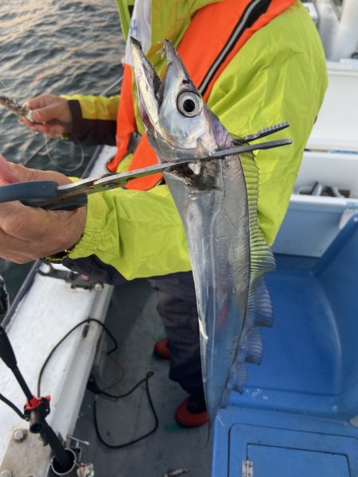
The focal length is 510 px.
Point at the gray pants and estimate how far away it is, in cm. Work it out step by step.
Location: (181, 327)
Opposite edges: (173, 273), (191, 393)
Apparent span = √((191 - 173)² + (393 - 273)²) = 121 px
True span ≈ 45.0 cm
Depth = focal length × true span / apparent span = 510 × 45.0 / 121 = 189.7 cm
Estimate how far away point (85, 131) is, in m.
2.39
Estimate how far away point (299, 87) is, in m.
1.41
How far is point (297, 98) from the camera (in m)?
1.41
